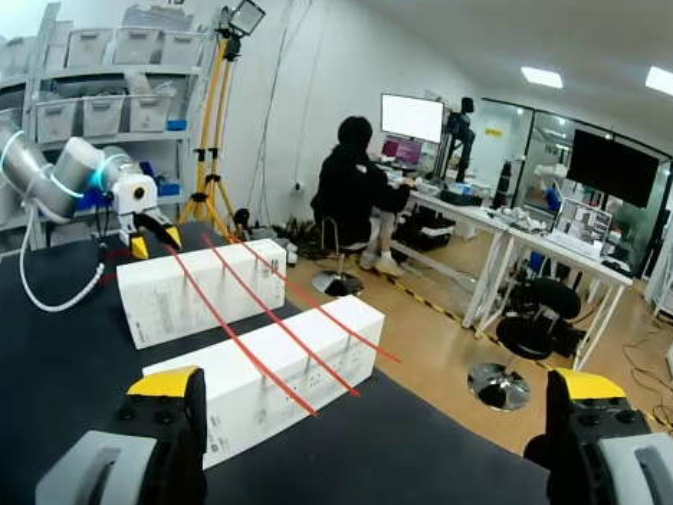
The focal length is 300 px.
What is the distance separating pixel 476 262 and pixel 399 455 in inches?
124.38

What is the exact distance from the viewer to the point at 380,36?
2.946m

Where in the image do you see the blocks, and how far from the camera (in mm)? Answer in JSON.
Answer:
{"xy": [243, 415], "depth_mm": 250}

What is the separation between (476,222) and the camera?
65.24 inches

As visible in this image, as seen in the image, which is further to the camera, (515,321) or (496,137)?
(496,137)

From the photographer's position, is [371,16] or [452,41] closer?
[371,16]

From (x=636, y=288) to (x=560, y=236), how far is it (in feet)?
11.540

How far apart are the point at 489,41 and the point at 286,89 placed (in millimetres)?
2583

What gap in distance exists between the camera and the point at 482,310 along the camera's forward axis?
1.893 metres

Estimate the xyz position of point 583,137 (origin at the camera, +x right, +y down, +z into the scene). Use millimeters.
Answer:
(1499, -715, 1309)

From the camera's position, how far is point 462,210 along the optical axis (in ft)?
5.735

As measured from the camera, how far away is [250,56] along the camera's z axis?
2149mm

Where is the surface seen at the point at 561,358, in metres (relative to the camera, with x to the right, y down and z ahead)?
(1.500, 0.755, 1.553)

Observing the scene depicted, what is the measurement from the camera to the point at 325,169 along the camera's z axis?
5.814 ft

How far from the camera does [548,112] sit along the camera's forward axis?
4203mm

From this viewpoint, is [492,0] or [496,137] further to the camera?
[496,137]

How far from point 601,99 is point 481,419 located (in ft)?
15.500

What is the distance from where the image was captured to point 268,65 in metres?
2.303
